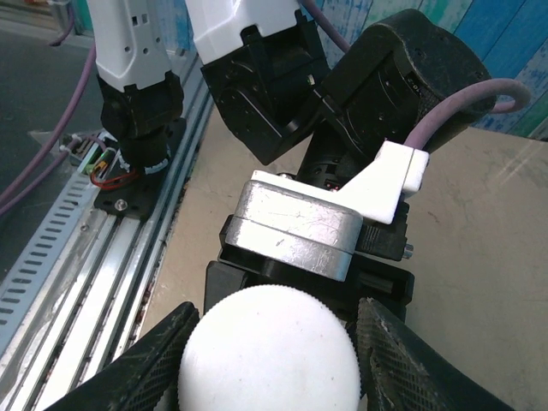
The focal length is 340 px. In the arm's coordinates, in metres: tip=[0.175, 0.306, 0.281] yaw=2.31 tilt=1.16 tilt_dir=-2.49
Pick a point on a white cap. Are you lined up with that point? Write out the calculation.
White cap: pixel (266, 360)
Going straight down, the gripper lands at: (279, 317)
Error right in the image ≈ -0.006 m
Error up in the image ≈ -0.016 m
Image right, in the arm's axes = (cos(yaw), sin(yaw)) = (cos(2.31), sin(2.31)) = (-0.674, 0.739)
Image up, in the arm's axes = (-sin(yaw), cos(yaw)) = (-0.739, -0.674)
Move = error right × image right + error up × image up = -0.006 × (-0.674, 0.739) + (-0.016) × (-0.739, -0.674) = (0.016, 0.006) m
Goal = tip + move = (0.175, 0.306) + (0.016, 0.006) = (0.191, 0.312) m
Distance to move = √(0.016² + 0.006²) = 0.017 m
Lined up (within 0.02 m)? 0.017 < 0.02, so yes
